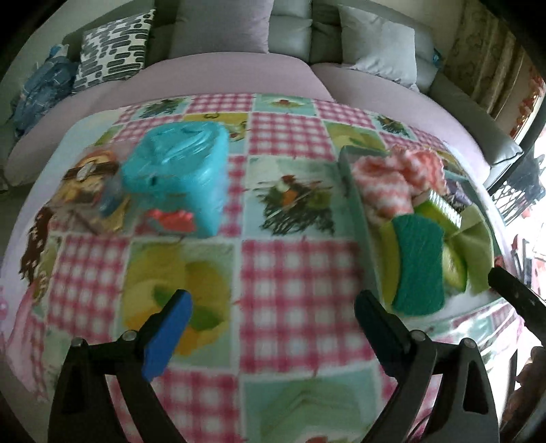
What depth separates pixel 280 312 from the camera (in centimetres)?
17.0

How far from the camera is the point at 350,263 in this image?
199 millimetres

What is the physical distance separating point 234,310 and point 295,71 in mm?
666

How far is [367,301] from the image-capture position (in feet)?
0.306

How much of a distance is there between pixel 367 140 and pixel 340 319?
301 mm

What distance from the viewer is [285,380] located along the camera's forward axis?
13.9 cm

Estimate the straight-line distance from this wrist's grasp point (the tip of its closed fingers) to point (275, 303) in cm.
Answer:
5.0

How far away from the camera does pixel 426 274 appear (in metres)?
0.154

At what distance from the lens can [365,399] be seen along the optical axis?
127 mm

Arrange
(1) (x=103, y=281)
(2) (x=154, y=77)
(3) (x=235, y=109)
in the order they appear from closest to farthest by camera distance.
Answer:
(1) (x=103, y=281) → (3) (x=235, y=109) → (2) (x=154, y=77)

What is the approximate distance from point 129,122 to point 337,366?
1.620 ft

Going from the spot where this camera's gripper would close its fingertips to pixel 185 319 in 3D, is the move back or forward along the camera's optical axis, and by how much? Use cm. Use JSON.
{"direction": "back", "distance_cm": 3.3}

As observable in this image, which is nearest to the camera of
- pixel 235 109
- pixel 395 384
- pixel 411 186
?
pixel 395 384

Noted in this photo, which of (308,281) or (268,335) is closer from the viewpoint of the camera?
(268,335)

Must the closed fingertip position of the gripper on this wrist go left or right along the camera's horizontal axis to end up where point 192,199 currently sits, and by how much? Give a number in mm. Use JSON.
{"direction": "left", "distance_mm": 55}

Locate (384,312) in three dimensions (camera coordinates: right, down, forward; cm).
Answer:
(5.2, 3.6, 8.2)

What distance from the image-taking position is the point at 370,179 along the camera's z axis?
20.9 centimetres

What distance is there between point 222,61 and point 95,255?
0.683 metres

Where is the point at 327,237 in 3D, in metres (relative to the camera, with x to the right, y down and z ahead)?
(0.057, 0.003, 0.212)

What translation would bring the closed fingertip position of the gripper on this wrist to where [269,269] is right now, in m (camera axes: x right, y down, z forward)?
(-0.002, -0.003, 0.059)

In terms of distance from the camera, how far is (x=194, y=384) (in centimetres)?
12.9

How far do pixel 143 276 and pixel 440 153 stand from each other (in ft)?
1.940

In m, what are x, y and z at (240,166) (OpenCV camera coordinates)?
(-0.040, -0.085, 0.251)

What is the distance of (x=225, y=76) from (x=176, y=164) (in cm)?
48.5

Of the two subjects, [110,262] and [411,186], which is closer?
[110,262]

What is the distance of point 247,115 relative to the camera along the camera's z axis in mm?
315

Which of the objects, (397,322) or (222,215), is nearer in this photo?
(397,322)
